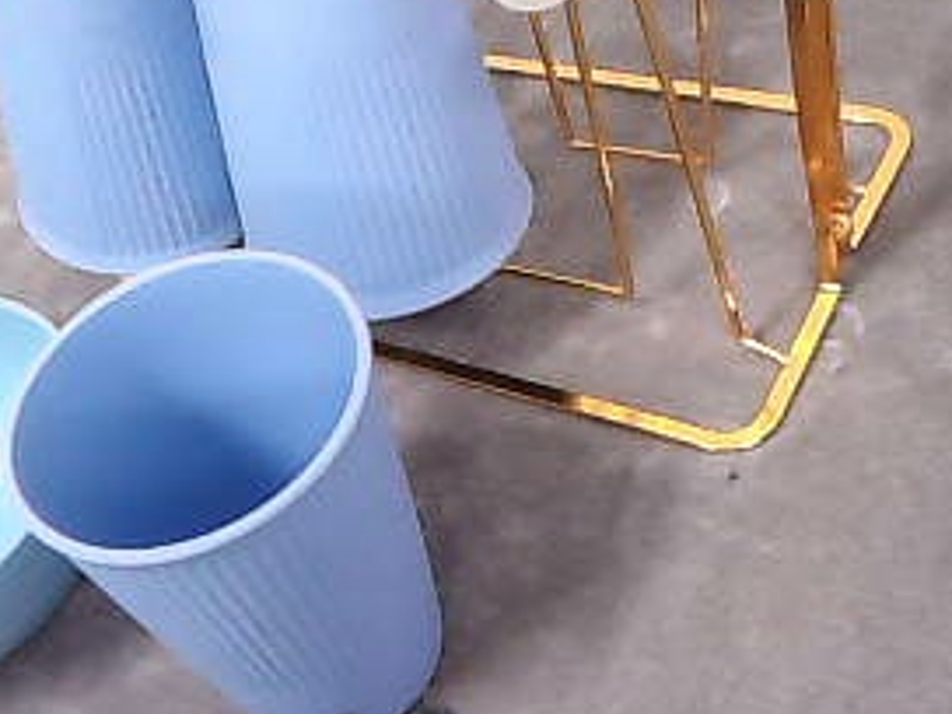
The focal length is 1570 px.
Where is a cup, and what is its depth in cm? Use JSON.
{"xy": [201, 432], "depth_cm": 37.0}
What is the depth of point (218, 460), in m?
0.38
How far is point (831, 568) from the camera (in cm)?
38.1
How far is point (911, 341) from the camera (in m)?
0.41
